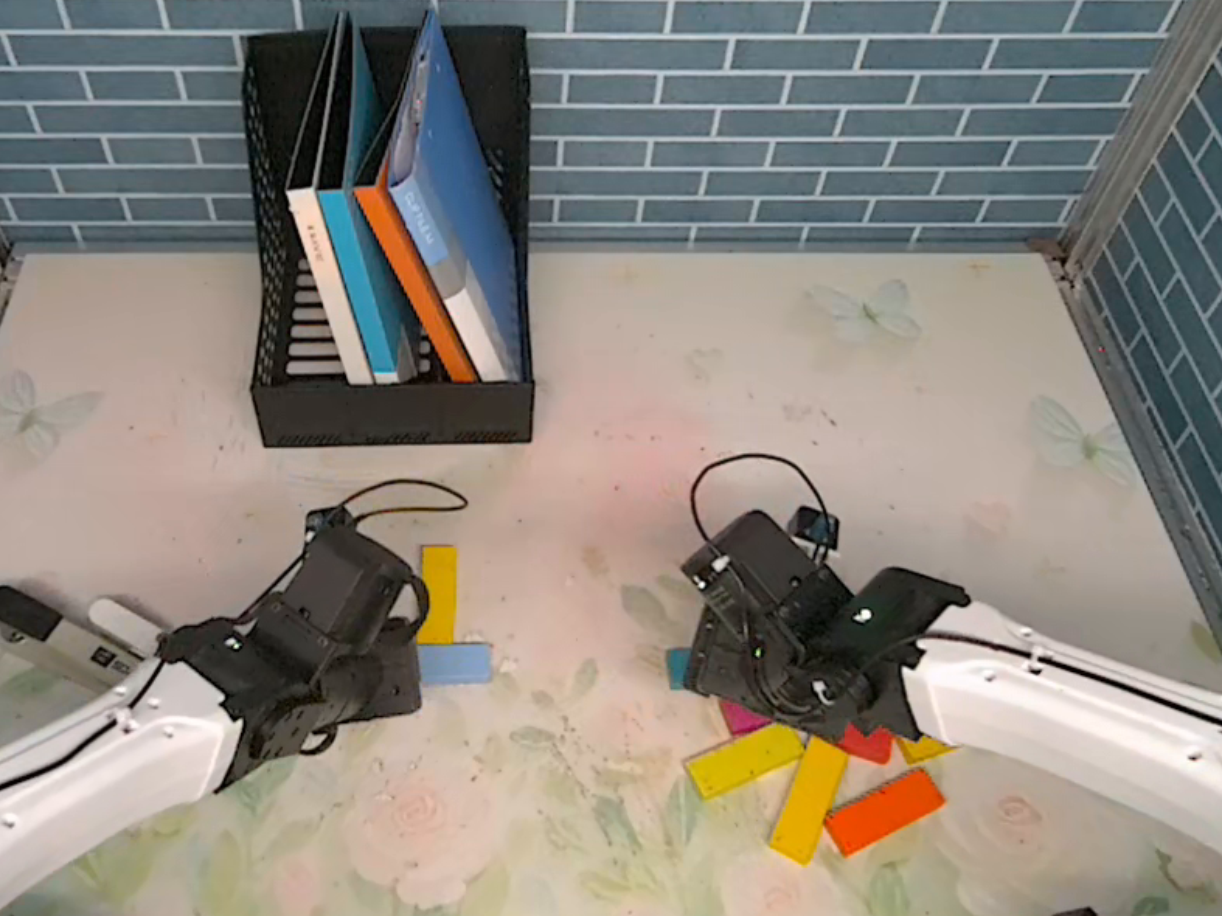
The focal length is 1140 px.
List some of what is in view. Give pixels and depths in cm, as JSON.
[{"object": "white book", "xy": [311, 215], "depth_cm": 86.0}, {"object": "blue folder", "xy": [461, 233], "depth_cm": 96.5}, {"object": "teal book", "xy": [364, 255], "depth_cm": 89.8}, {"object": "orange book", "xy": [457, 370], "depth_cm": 101.3}, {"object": "black mesh file holder", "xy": [392, 263], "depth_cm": 92.0}]
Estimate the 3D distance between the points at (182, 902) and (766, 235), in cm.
87.2
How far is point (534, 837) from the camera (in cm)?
85.3
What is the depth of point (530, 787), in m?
0.87
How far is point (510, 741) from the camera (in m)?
0.90
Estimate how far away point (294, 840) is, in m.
0.85
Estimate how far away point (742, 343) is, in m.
1.17
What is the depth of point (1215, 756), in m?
0.48
